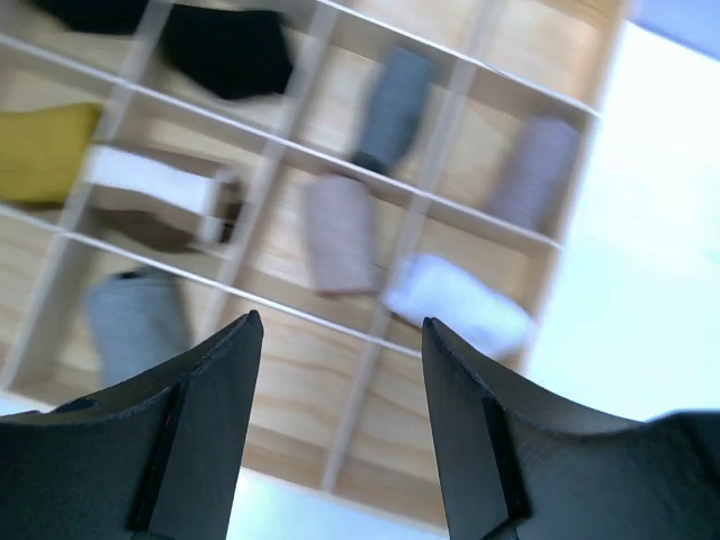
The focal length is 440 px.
If the photo were rotated 180 degrees, would the tightly grey sock at pixel x=396, y=106 be to the right or left of the grey roll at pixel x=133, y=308?
A: left
B: right
A: left
If the tightly grey sock at pixel x=396, y=106 and the grey roll traded places in a tray, with the tightly grey sock at pixel x=396, y=106 moving to where the grey roll is, which way in the image would the tightly grey sock at pixel x=396, y=106 move, right or left?
A: right
B: left
B: left
If the next step is backing off from the white sock at pixel x=433, y=287, which way, right or left in the camera image, should the gripper head?
A: left
B: right
A: left
